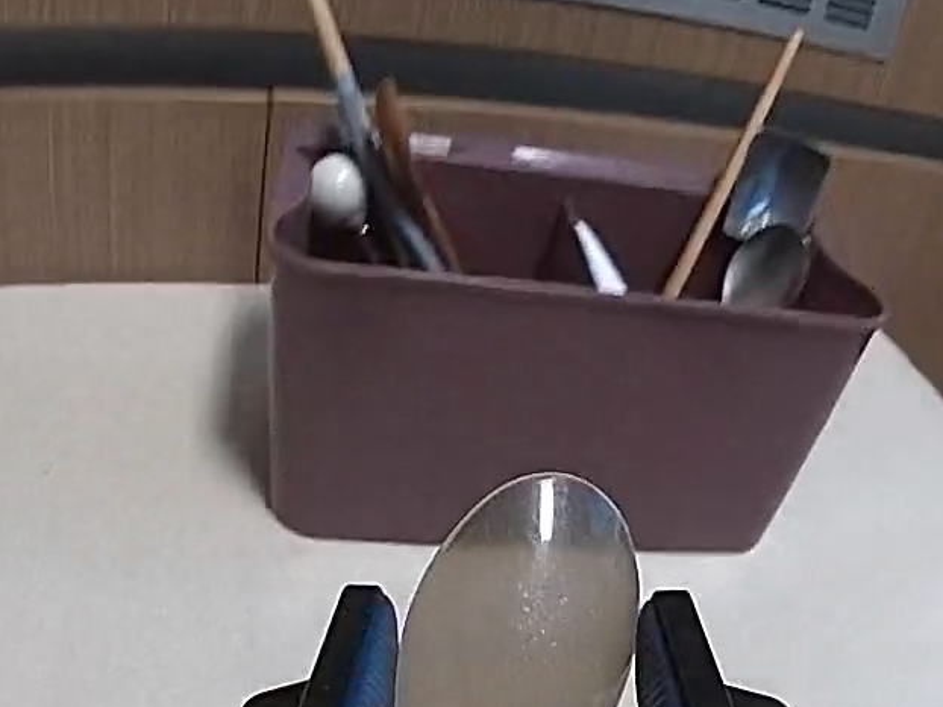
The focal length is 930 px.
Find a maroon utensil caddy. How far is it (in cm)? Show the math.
Pixel: (419, 393)
Edge pixels: (272, 334), (860, 353)
Apparent size = √((860 - 272)² + (353 - 334)²) = 588 px
Physical size ≈ 17.6 cm
Depth = focal length · physical size / apparent size = 930 · 17.6 / 588 = 27.8 cm
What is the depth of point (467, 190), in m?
0.308
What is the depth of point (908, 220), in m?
0.489
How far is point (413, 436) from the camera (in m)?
0.274
